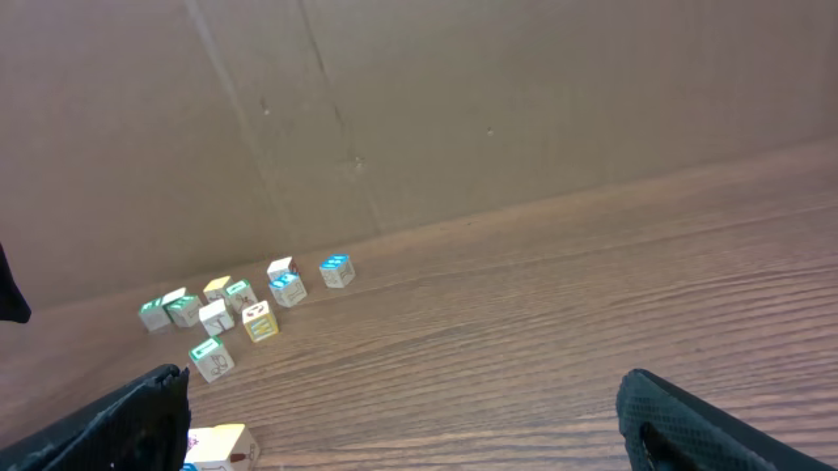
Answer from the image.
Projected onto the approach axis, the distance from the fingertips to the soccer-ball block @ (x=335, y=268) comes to 38.8 cm.
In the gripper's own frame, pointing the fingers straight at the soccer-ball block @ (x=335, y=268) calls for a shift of 10.1 cm to the left and 18.7 cm down.
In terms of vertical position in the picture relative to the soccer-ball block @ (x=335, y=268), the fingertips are further down.
